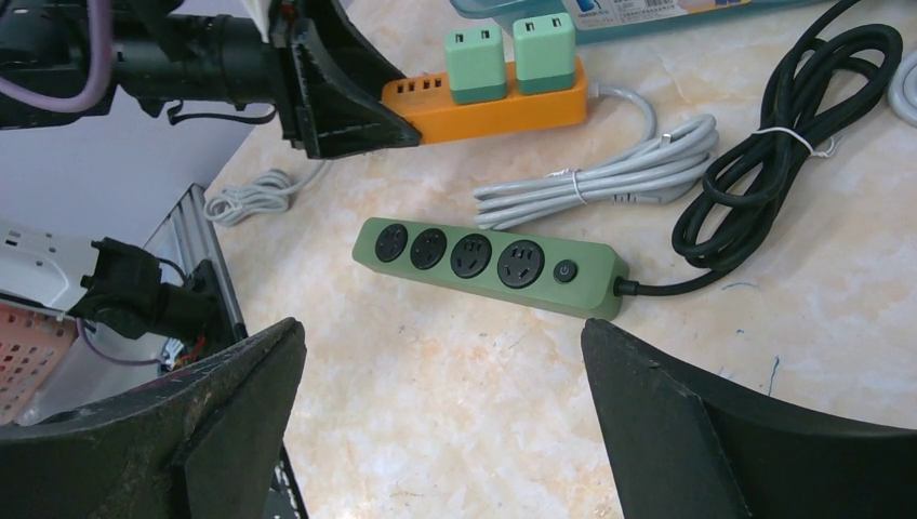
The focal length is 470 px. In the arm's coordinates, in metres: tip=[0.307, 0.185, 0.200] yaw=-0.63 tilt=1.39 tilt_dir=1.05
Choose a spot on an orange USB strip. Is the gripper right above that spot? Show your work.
Orange USB strip: pixel (447, 121)
Spot straight below the gripper: (610, 416)
Error right in the picture ≈ -0.067 m
Error up in the picture ≈ 0.210 m
Picture right, in the arm's axes = (cos(yaw), sin(yaw)) = (cos(-0.63), sin(-0.63)) = (0.808, -0.589)
Picture up, in the arm's axes = (-sin(yaw), cos(yaw)) = (0.589, 0.808)
Move = error right × picture right + error up × picture up = -0.067 × (0.808, -0.589) + 0.210 × (0.589, 0.808) = (0.070, 0.209) m
Goal = tip + move = (0.307, 0.185) + (0.070, 0.209) = (0.377, 0.394) m
Length of the move = √(0.070² + 0.209²) = 0.220 m
Lined up (within 0.02 m)? 0.220 ≥ 0.02, so no
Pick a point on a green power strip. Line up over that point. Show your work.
Green power strip: pixel (552, 275)
Spot straight below the gripper: (610, 416)
Error right in the picture ≈ -0.016 m
Error up in the picture ≈ 0.088 m
Picture right, in the arm's axes = (cos(yaw), sin(yaw)) = (cos(-0.63), sin(-0.63)) = (0.808, -0.589)
Picture up, in the arm's axes = (-sin(yaw), cos(yaw)) = (0.589, 0.808)
Move = error right × picture right + error up × picture up = -0.016 × (0.808, -0.589) + 0.088 × (0.589, 0.808) = (0.039, 0.081) m
Goal = tip + move = (0.307, 0.185) + (0.039, 0.081) = (0.346, 0.266) m
Length of the move = √(0.039² + 0.081²) = 0.090 m
Lined up to begin with (within 0.02 m)? 0.090 ≥ 0.02, so no
